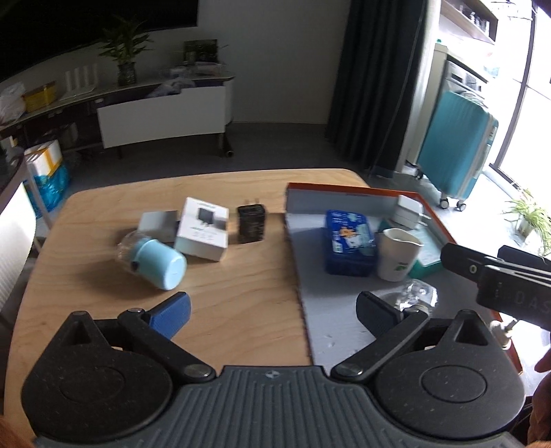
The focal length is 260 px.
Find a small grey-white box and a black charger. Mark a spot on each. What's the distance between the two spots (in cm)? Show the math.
Small grey-white box: pixel (157, 221), depth ≈ 30.5 cm
Black charger: pixel (251, 224), depth ≈ 31.2 cm
Difference in the image plane ≈ 12.3 cm
Depth difference = 31.2 − 30.5 = 0.7 cm
Straight-line distance = √(difference in the image plane² + depth difference²) = √(12.3² + 0.7²) = 12.3 cm
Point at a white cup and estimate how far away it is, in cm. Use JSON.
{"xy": [398, 255], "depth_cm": 26.6}
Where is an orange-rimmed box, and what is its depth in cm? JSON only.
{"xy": [358, 191], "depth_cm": 36.8}
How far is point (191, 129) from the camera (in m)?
1.069
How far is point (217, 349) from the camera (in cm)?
22.0
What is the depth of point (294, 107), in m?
1.548
